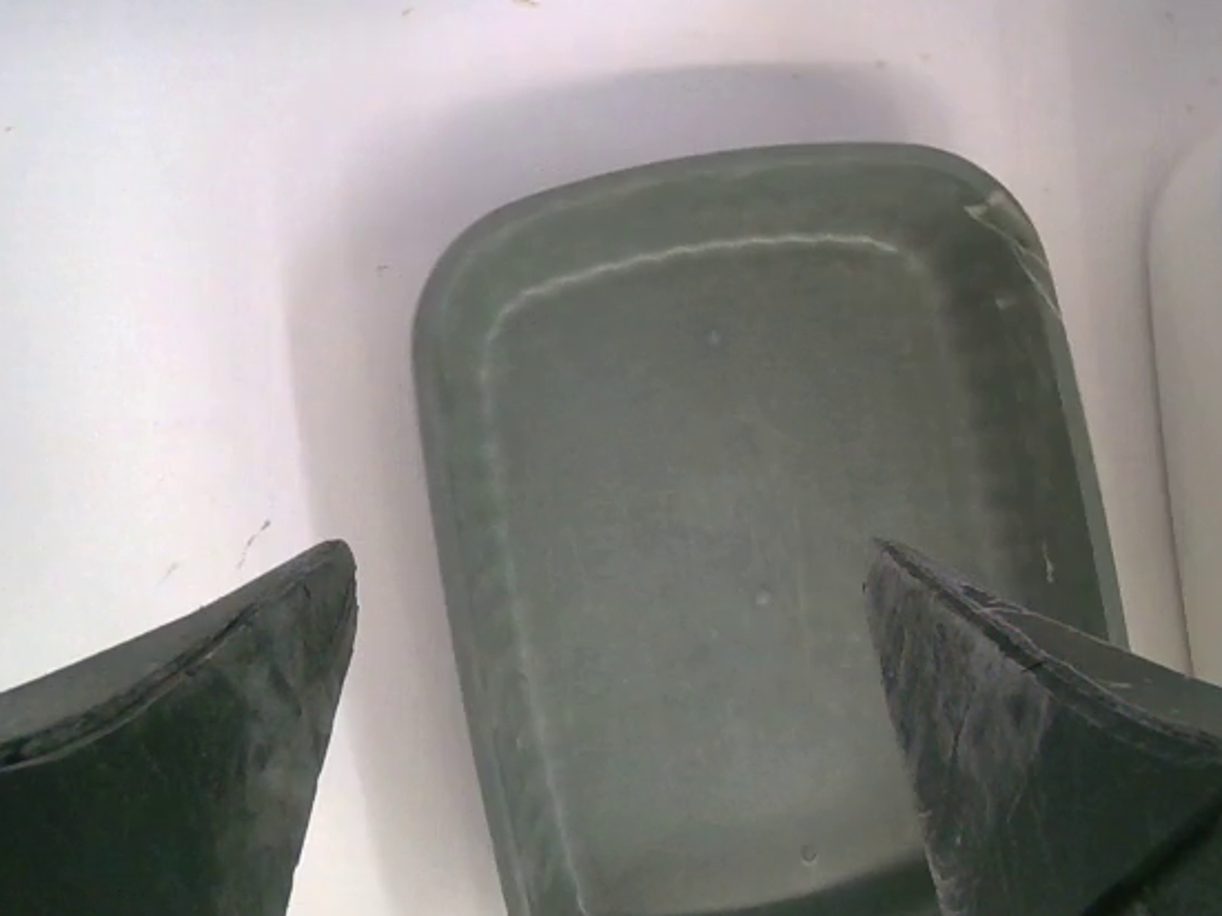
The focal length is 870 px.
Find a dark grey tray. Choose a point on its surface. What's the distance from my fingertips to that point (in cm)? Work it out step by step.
Where the fingertips would meet: at (608, 564), depth ≈ 14.9 cm
Dark grey tray: at (715, 371), depth ≈ 39.0 cm
Forward = object depth - fingertip depth = 39.0 - 14.9 = 24.1 cm
Right of the fingertips ≈ 4.5 cm
Down from the fingertips ≈ -5.7 cm
Total distance = sqrt(forward^2 + right^2 + down^2) = sqrt(24.1^2 + 4.5^2 + (-5.7)^2) = 25.2 cm
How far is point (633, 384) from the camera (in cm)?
38.7
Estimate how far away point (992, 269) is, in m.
0.362
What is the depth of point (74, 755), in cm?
7.2
